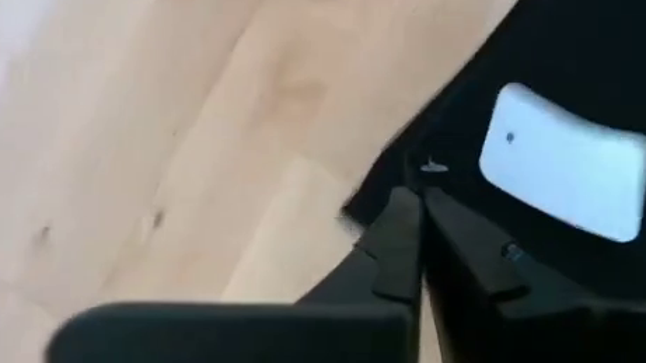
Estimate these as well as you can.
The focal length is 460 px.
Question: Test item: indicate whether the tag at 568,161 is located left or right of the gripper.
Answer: Right

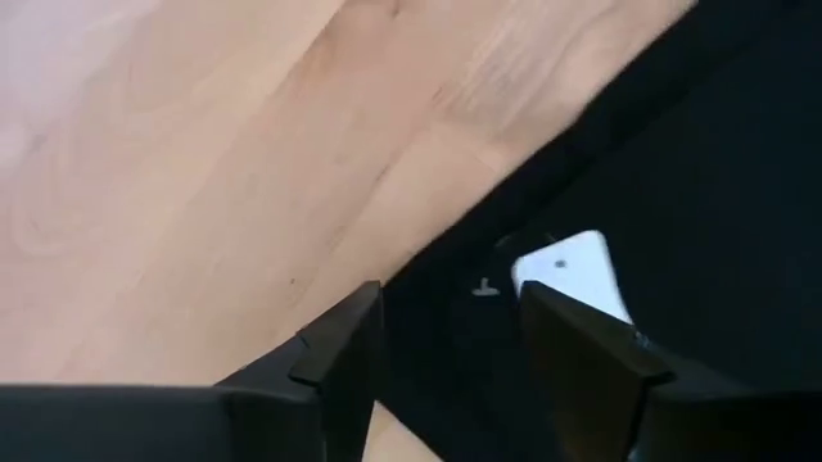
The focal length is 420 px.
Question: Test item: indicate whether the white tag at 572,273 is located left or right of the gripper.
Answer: Right

